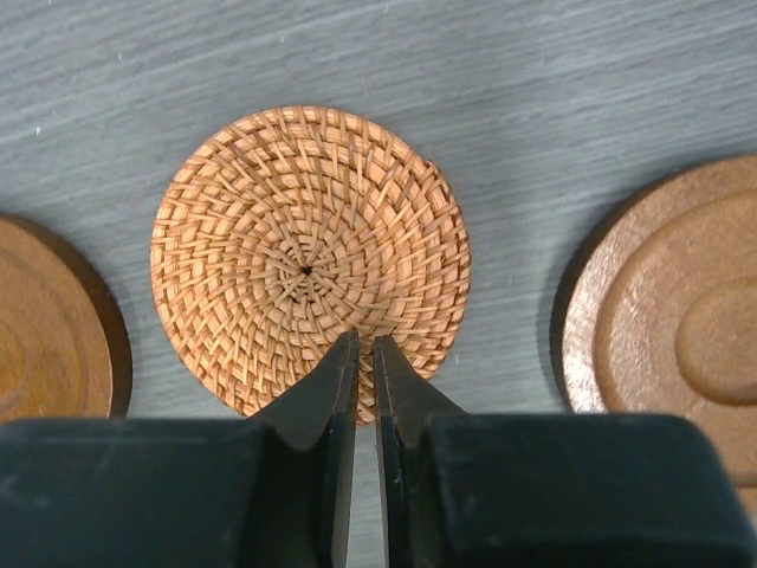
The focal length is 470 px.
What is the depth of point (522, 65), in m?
0.14
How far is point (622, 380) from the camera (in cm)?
14.2
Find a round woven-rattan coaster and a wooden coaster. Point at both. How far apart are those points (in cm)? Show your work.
Round woven-rattan coaster: pixel (303, 230), depth ~ 15.0 cm
Wooden coaster: pixel (64, 340), depth ~ 16.0 cm
Difference in the image plane ~ 9.2 cm
Depth difference = 16.0 - 15.0 = 1.0 cm
Straight-line distance = sqrt(difference in the image plane**2 + depth difference**2) = sqrt(9.2**2 + 1.0**2) = 9.3 cm
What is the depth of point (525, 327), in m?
0.15
